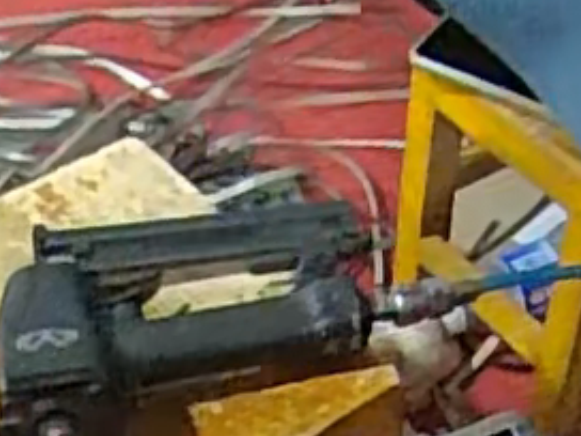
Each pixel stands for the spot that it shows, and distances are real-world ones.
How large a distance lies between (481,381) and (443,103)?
248 millimetres

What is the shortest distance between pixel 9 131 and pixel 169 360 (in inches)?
25.53

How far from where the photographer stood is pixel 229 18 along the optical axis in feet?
4.669

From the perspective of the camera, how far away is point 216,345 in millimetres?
679

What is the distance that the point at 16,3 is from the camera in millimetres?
1449

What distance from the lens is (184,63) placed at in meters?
1.345

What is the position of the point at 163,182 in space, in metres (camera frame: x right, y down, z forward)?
(-0.080, -0.022, 0.820)

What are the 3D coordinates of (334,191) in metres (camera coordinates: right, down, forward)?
(0.041, -0.025, 1.204)

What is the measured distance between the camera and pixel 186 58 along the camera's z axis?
1355 millimetres

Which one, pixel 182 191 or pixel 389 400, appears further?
pixel 182 191

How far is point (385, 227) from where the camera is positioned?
1.136 meters

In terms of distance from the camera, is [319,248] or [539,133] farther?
[539,133]

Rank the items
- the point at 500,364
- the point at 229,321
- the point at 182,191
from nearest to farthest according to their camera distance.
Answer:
the point at 229,321 → the point at 182,191 → the point at 500,364

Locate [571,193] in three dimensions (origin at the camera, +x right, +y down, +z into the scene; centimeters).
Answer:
(18.4, -1.6, 84.5)

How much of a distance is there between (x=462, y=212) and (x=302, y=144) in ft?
0.677

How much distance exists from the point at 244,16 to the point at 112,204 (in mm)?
653

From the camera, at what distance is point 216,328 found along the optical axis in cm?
68.0

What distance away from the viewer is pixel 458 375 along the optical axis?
1.022 m

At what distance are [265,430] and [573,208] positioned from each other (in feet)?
0.937

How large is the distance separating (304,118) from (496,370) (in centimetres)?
36.8

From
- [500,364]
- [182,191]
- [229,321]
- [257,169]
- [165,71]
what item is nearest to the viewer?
[229,321]

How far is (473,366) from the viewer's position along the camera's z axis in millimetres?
1044

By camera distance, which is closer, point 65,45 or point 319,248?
point 319,248
